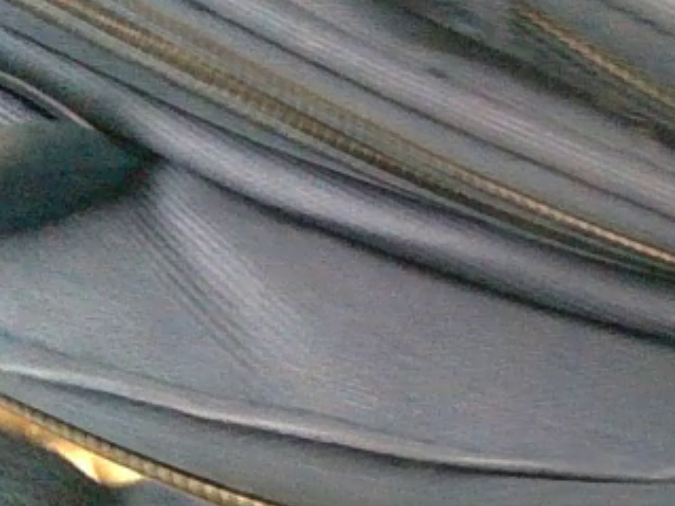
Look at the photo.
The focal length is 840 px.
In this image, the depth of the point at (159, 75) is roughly 10.6 cm.
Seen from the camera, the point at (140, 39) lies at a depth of 10.6 cm.
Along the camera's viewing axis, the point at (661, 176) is 8.7 cm out.
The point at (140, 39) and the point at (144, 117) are 1.0 cm apart.
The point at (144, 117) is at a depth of 10.9 cm.
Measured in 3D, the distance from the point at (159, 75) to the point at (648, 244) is 6.2 cm.
